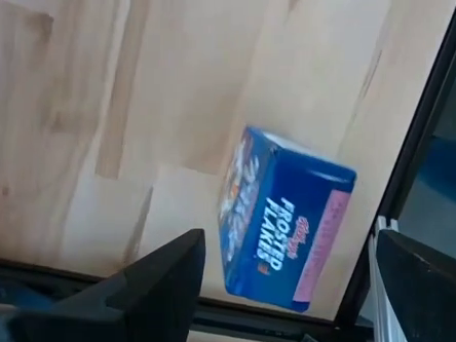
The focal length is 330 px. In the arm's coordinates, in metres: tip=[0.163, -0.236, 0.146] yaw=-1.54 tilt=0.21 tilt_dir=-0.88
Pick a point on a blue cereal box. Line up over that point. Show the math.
Blue cereal box: at (287, 190)
Going straight down, the gripper lands at: (274, 213)
Offset right in the image ≈ 0.005 m
Offset up in the image ≈ 0.010 m
Image right, in the arm's axes = (cos(yaw), sin(yaw)) = (cos(-1.54), sin(-1.54)) = (0.031, -1.000)
Image up, in the arm's axes = (-sin(yaw), cos(yaw)) = (1.000, 0.031)
Move = offset right × image right + offset up × image up = 0.005 × (0.031, -1.000) + 0.010 × (1.000, 0.031) = (0.010, -0.005) m
Goal = tip + move = (0.163, -0.236) + (0.010, -0.005) = (0.173, -0.241) m
Length of the move = √(0.010² + (-0.005)²) = 0.011 m
Lined up before moving (within 0.02 m)? 0.011 < 0.02, so yes
